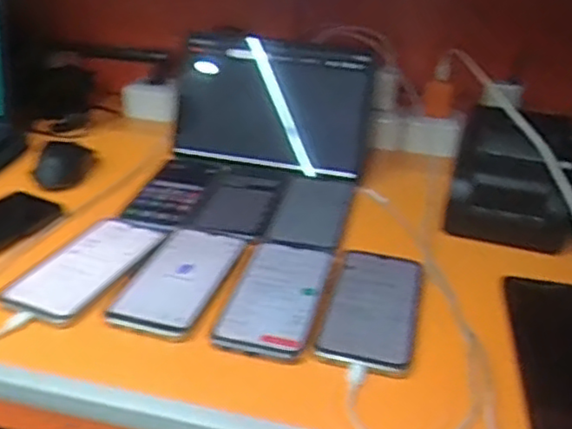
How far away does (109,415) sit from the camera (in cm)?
48.8

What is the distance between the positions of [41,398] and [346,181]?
0.460m

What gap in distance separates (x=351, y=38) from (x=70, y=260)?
0.532 meters

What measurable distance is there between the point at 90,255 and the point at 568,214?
0.496 meters

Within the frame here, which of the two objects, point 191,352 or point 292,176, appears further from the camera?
point 292,176

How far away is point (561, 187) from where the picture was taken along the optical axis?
0.740 metres

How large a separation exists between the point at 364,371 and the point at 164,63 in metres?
0.766

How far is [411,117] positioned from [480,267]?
0.885 feet

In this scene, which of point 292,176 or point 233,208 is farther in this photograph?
point 292,176

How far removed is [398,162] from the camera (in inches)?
37.49

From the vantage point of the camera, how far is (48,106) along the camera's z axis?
103.8cm

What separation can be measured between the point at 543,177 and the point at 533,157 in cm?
3.2

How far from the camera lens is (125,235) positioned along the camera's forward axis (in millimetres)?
698

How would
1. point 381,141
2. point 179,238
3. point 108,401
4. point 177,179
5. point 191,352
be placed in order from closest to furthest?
point 108,401
point 191,352
point 179,238
point 177,179
point 381,141

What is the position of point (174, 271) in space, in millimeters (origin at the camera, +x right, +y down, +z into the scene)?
(-106, 54, 644)

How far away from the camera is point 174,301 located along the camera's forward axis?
0.591m

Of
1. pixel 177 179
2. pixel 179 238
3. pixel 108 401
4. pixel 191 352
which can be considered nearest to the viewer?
pixel 108 401

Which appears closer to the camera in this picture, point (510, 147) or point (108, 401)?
point (108, 401)

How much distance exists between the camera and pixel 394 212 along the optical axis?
2.588ft

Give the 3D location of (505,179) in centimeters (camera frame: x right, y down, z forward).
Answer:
(23.2, -3.7, 73.1)

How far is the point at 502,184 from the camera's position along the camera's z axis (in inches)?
28.89

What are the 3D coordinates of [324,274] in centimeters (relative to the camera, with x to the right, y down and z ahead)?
(3.6, 5.7, 64.4)

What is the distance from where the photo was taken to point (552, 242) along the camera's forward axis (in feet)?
2.388
